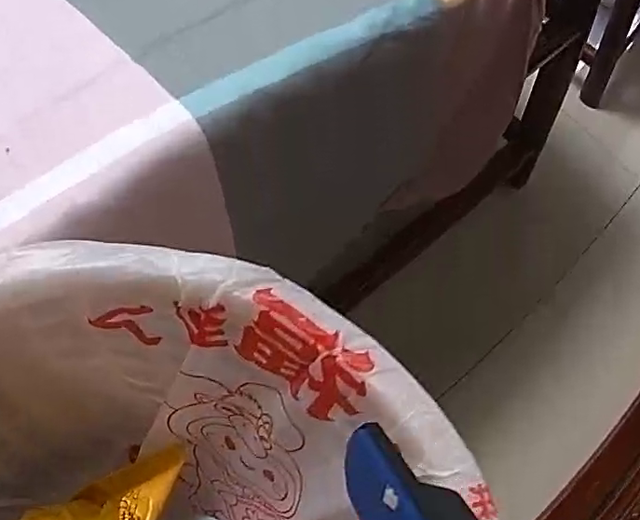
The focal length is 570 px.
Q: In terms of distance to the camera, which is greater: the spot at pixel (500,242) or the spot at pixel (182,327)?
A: The spot at pixel (500,242).
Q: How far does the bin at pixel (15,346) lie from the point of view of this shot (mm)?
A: 195 millimeters.
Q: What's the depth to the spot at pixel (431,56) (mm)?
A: 296 millimeters.
